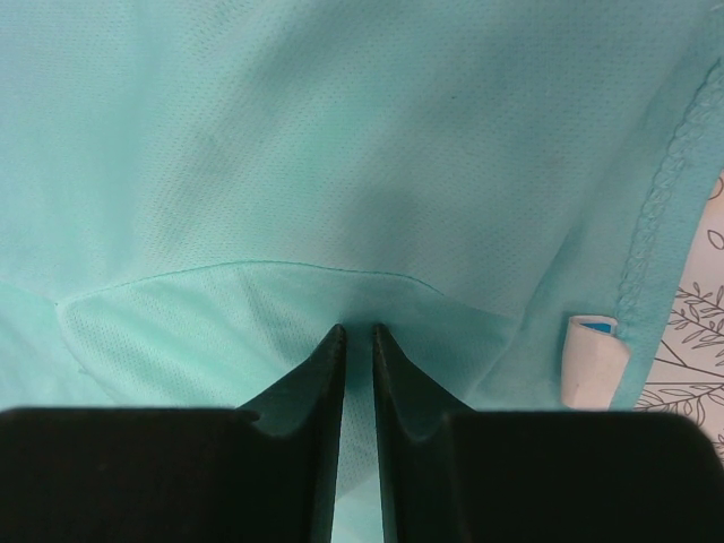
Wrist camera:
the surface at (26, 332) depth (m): 0.186
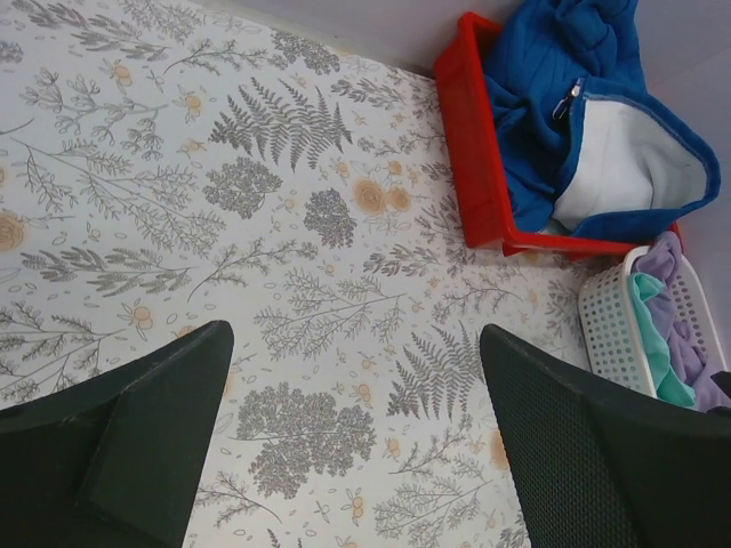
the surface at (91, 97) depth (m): 0.347
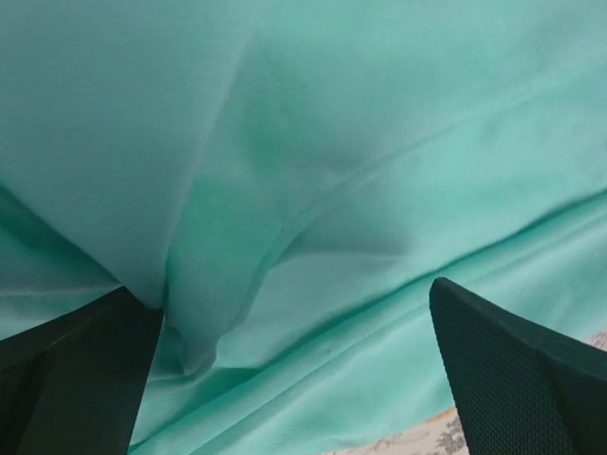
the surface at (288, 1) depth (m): 0.115
